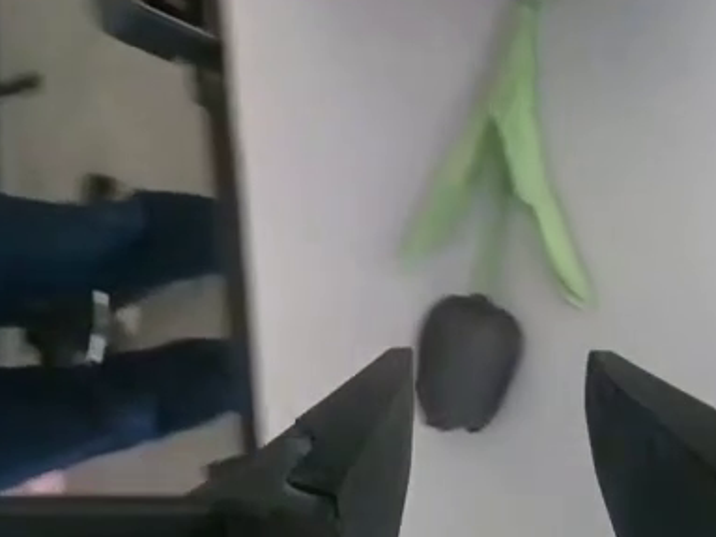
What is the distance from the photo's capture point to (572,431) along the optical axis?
7.95 inches

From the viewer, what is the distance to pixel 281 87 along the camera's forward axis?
0.280 meters

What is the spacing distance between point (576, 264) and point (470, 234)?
0.042 meters

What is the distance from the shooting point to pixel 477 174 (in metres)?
0.225

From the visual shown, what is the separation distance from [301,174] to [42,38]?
1.880 metres

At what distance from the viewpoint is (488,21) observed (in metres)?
0.226

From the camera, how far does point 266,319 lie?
278 millimetres

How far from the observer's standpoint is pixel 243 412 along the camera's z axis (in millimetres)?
289

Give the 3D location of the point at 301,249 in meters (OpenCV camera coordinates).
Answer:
(-0.023, -0.008, 0.269)

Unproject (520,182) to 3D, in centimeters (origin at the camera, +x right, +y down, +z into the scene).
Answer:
(5.8, -3.1, 21.1)

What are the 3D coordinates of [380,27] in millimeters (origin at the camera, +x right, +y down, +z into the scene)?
(10, -101, 253)

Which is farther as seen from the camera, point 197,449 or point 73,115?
point 73,115

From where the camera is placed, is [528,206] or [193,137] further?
[193,137]

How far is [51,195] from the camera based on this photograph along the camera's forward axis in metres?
1.780

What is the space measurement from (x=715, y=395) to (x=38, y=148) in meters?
1.958

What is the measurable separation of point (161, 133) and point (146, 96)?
0.115 metres

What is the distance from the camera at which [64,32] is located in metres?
1.778

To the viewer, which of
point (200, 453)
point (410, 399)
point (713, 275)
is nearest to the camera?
point (410, 399)

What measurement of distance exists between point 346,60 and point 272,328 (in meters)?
0.120

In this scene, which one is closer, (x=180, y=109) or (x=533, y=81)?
(x=533, y=81)

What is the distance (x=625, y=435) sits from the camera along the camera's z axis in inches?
3.26

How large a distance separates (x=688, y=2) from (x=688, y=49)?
1.6cm

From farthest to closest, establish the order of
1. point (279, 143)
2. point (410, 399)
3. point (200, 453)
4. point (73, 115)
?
point (73, 115) → point (200, 453) → point (279, 143) → point (410, 399)
